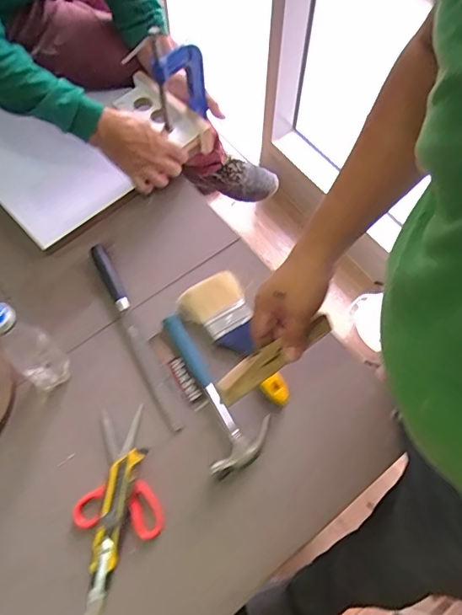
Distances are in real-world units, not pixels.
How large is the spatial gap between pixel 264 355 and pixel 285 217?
107.9cm

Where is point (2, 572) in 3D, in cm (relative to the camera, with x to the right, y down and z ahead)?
(-29.2, 33.8, 60.8)

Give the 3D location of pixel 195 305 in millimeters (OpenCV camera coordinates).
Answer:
(-55, -3, 732)

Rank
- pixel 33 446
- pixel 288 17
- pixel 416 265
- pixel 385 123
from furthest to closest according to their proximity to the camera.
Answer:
pixel 288 17, pixel 33 446, pixel 385 123, pixel 416 265

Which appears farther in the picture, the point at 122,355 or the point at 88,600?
the point at 122,355

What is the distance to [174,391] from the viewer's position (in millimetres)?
698

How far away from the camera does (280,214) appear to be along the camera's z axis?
5.055 feet

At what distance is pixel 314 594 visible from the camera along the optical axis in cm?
99.8

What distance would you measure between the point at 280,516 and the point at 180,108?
69.7 centimetres

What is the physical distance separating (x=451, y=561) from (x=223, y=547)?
0.882 feet

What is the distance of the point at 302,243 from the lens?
0.517 metres

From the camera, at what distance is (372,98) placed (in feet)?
8.124

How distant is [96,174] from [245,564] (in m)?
0.638

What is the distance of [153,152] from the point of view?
0.784m

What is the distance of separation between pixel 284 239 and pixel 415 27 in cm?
157.4

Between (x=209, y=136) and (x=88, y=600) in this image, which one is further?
(x=209, y=136)

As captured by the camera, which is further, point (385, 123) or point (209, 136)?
point (209, 136)

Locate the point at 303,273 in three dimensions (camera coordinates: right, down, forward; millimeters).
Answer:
(77, -37, 510)

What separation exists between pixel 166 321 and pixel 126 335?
66mm

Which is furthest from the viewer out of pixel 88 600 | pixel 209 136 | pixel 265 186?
pixel 265 186

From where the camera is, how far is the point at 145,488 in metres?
0.623

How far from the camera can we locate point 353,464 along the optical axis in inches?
25.54

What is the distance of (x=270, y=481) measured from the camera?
64.8cm
